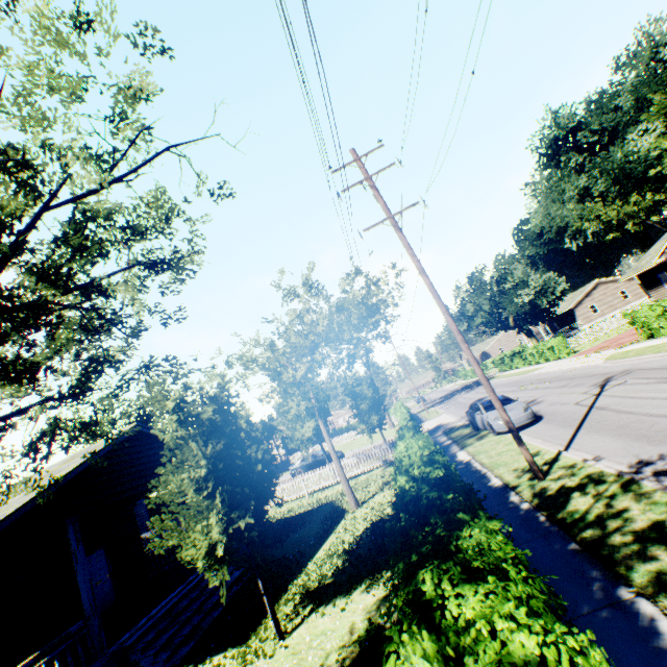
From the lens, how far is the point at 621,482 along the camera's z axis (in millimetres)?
7141

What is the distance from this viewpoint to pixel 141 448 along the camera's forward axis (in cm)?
1237

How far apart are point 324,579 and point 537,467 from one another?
6665 millimetres

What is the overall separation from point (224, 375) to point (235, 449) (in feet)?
32.1

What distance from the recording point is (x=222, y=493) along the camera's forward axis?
7.50 m

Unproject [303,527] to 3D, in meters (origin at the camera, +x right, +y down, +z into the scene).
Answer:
(-1.40, 9.19, 15.77)

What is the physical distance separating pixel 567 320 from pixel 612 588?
207 feet

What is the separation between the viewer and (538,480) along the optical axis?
8.96 metres

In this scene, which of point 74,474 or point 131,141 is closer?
point 131,141

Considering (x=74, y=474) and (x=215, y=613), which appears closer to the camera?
(x=74, y=474)

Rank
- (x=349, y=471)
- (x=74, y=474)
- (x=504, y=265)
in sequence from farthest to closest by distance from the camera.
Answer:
(x=504, y=265) > (x=349, y=471) > (x=74, y=474)

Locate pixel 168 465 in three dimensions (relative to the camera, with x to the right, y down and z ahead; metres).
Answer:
(-3.38, 2.70, 6.83)

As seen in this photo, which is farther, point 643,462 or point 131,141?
point 643,462

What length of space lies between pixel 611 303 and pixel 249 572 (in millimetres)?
63456

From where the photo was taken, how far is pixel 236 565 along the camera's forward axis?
12742mm

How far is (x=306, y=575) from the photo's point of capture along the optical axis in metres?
10.1

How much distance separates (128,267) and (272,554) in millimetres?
13120

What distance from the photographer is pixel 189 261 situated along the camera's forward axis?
232 inches

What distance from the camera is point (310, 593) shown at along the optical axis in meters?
8.85

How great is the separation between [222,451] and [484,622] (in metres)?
6.86

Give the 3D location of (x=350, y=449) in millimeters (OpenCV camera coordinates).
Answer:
(1847, 12478, 35812)

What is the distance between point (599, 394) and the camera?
14867mm

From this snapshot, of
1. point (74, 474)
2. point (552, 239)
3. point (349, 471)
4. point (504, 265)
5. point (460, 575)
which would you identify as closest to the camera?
point (460, 575)
